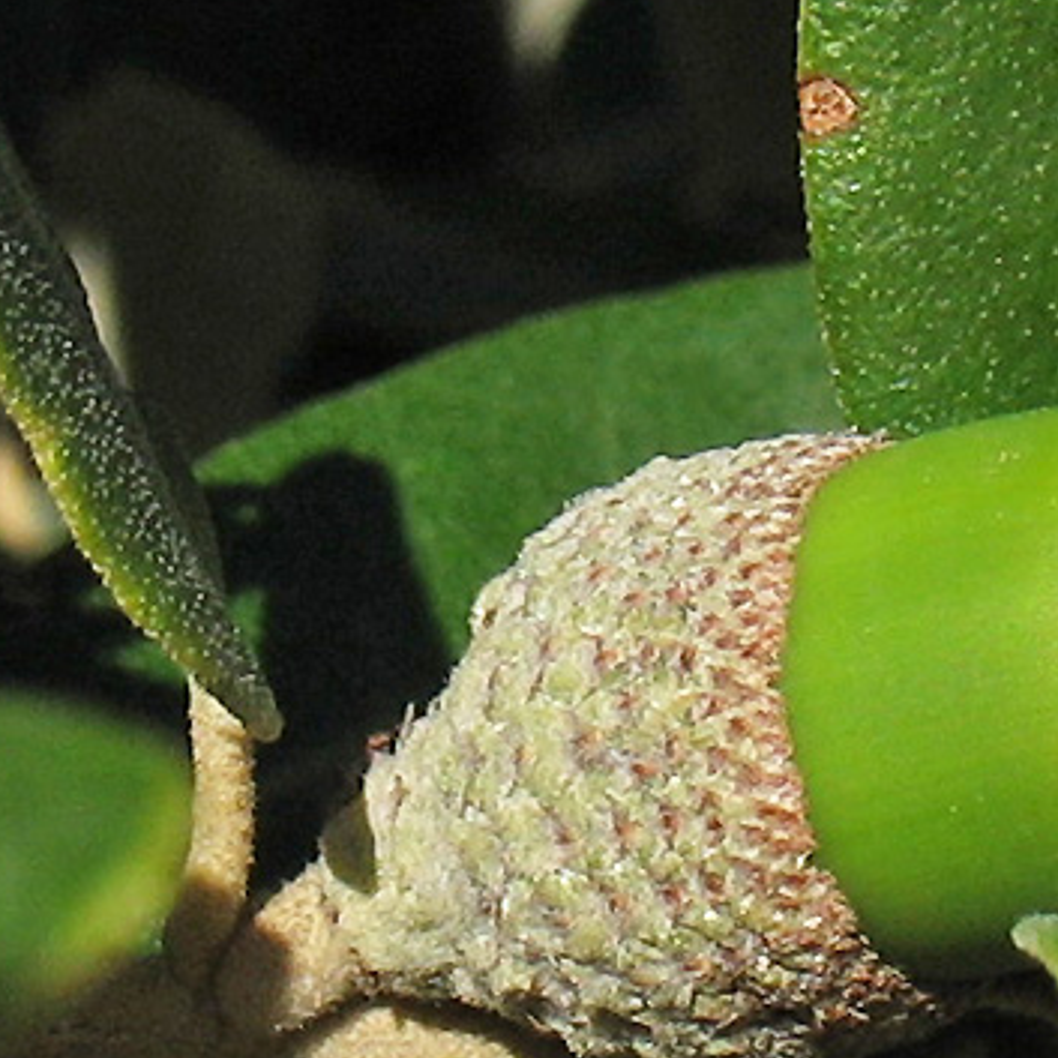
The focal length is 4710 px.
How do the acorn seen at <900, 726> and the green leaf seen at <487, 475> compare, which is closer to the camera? acorn
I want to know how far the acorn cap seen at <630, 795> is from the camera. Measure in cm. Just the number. 9.4
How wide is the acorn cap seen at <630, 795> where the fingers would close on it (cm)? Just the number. 1.2
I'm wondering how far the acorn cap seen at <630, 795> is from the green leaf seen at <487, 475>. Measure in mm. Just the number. 20
